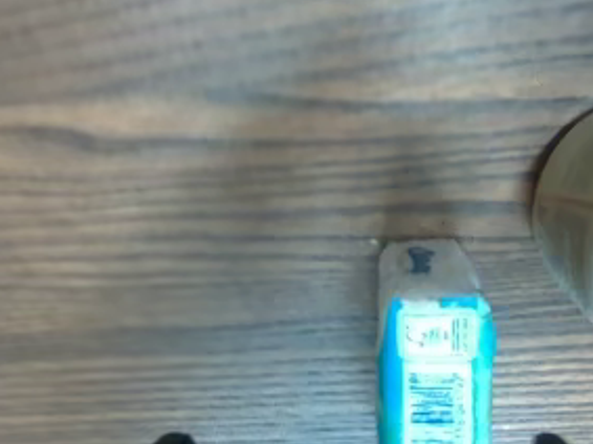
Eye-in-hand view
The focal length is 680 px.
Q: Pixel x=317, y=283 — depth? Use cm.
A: Around 21.6 cm.
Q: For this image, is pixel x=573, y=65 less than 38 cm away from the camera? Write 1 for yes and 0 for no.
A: 1
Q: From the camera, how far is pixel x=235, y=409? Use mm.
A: Around 228 mm.
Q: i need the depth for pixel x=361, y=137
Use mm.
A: Around 204 mm.
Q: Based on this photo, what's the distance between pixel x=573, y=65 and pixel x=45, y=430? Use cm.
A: Around 20.7 cm.
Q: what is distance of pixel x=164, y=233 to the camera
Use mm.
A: Around 215 mm.
